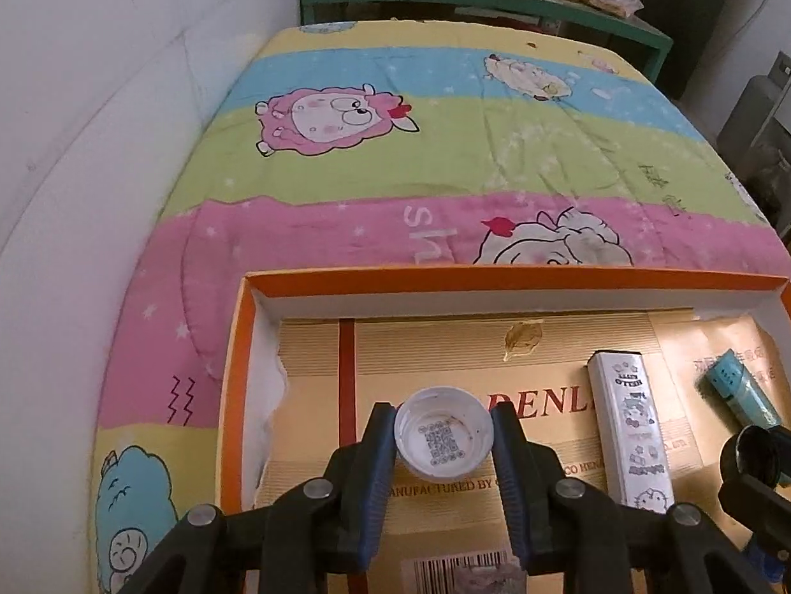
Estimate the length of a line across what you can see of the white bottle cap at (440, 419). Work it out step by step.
True span ≈ 3.0 cm
Opposite edges: (433, 387), (455, 480)
Span in the image = sqrt((455 - 433)^2 + (480 - 387)^2) = 96 px
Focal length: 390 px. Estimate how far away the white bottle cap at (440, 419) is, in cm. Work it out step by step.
Depth = focal length * true span / span in the image = 390 * 3.0 / 96 = 12.2 cm
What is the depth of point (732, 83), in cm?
134.1
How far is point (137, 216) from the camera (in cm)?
17.5
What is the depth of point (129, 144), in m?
0.156
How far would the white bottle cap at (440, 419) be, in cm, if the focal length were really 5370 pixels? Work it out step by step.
Depth = focal length * true span / span in the image = 5370 * 3.0 / 96 = 167.8 cm
